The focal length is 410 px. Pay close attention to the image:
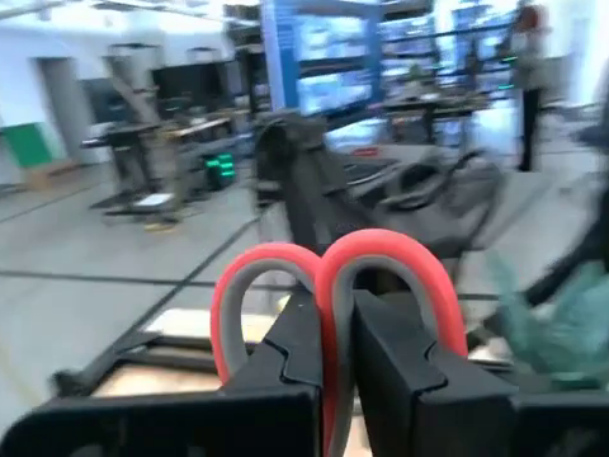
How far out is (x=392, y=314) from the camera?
8.9 cm

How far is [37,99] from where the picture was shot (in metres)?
5.330

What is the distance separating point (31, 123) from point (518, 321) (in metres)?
6.384

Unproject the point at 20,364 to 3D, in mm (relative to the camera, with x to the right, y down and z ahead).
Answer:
(-1569, 754, 2220)

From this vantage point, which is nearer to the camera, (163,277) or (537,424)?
(537,424)

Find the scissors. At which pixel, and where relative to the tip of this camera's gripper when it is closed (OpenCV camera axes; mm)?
(333,286), offset (-2, -7, -17)

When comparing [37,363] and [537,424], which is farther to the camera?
[37,363]

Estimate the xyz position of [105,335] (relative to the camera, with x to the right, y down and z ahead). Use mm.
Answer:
(-1191, 643, 2426)

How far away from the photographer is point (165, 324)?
810mm

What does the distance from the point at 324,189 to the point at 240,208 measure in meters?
3.881

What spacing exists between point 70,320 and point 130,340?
7.330ft

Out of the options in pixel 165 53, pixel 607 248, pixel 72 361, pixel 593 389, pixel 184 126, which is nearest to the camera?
pixel 593 389

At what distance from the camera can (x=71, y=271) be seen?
3256 millimetres

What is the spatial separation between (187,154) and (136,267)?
195.6 centimetres

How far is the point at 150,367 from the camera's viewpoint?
2.309 feet

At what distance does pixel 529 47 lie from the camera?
3596mm

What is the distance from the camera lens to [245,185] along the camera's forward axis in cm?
510.3

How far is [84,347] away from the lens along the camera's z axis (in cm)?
233.6
